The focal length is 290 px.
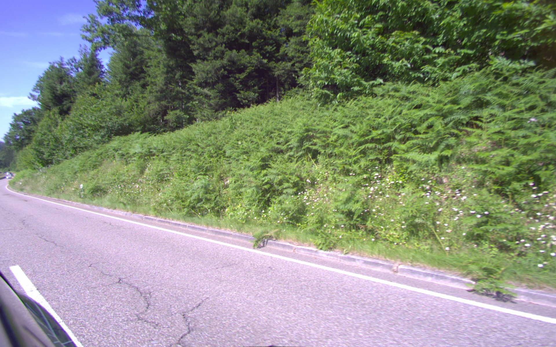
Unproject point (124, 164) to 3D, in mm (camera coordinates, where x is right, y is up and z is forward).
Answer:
(-8799, 429, 17017)

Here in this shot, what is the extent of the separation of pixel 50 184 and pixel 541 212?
2904cm

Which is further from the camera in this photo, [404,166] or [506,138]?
[404,166]

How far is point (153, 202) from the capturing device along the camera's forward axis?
10.2m

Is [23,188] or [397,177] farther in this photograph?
[23,188]

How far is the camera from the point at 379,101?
7.40 metres

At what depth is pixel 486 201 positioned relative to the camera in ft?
15.0

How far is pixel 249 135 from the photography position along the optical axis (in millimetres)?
10869

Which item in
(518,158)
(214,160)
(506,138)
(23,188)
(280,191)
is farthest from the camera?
(23,188)

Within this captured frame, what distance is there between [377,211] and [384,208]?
0.48 metres

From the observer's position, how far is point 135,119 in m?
29.0

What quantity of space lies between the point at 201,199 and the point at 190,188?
1.53 feet

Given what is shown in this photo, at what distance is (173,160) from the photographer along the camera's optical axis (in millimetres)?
11944

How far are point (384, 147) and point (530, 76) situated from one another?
10.4ft

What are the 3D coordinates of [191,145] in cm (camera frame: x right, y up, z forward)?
(-331, 105, 1162)

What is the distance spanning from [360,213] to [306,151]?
335cm

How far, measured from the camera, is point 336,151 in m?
7.57

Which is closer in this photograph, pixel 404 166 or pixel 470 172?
pixel 470 172

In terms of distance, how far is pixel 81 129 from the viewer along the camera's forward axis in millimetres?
25677

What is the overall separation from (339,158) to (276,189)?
6.29ft

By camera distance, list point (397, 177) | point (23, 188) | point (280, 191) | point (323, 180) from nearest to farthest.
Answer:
point (397, 177)
point (323, 180)
point (280, 191)
point (23, 188)

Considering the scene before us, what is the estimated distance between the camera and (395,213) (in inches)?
217

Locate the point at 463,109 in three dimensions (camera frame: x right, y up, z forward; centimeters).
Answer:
(384, 124, 584)
